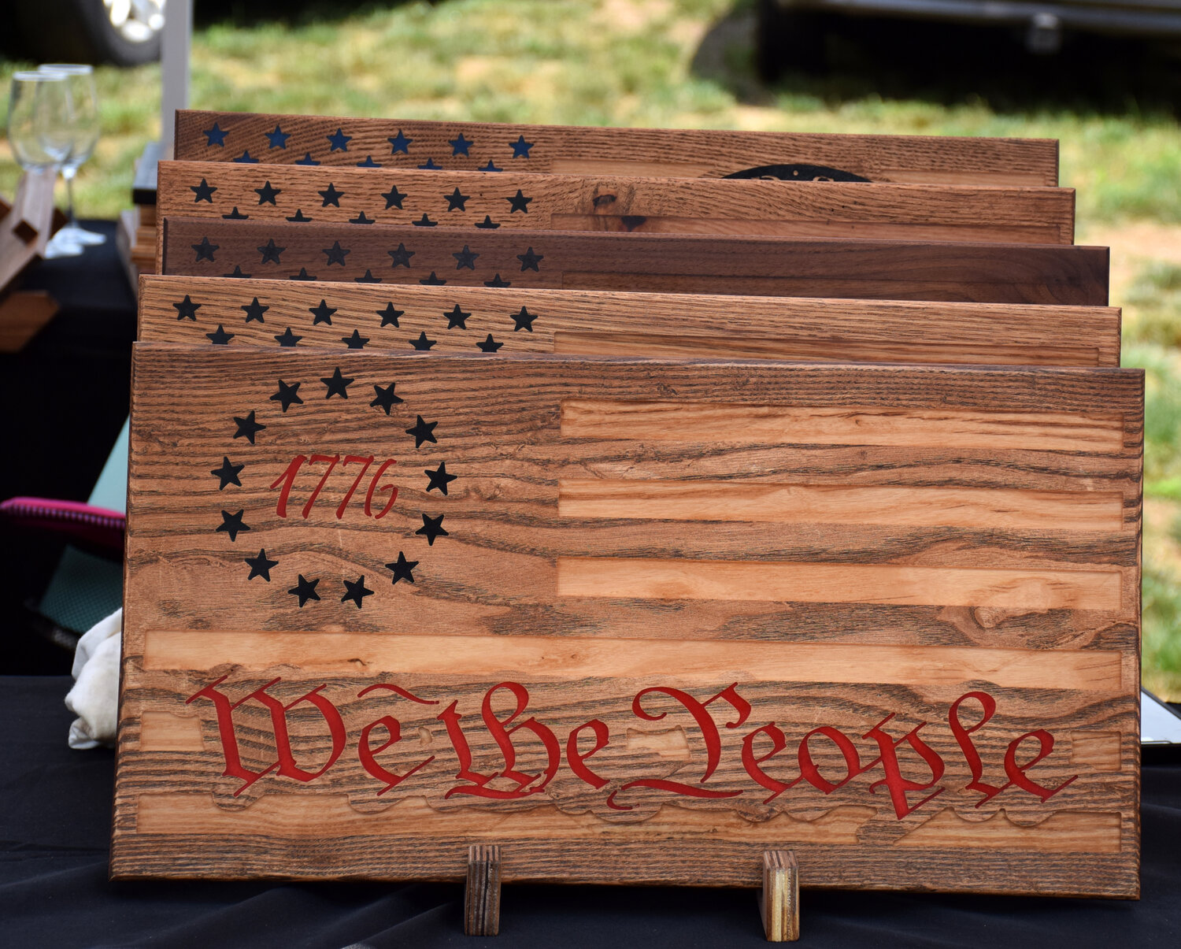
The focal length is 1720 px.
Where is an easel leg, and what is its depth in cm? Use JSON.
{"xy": [779, 896], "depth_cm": 106.4}
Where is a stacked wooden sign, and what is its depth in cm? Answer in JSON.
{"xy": [630, 517], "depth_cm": 109.3}
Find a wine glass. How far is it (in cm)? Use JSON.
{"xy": [78, 141], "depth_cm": 181.3}
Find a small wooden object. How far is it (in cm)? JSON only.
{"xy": [482, 891], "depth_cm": 106.5}
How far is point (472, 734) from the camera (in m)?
1.091
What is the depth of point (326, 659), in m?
1.089
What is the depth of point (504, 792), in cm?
109.2
